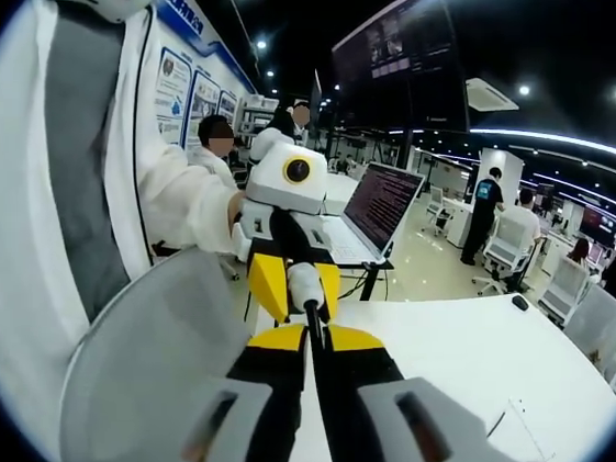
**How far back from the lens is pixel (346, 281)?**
About 81.3 in.

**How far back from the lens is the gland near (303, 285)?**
About 5.4 in.

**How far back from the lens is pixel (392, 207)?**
About 23.4 in.

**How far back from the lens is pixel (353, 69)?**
About 24.9 in.

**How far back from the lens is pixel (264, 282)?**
About 5.6 in.

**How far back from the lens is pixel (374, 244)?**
About 24.2 in.

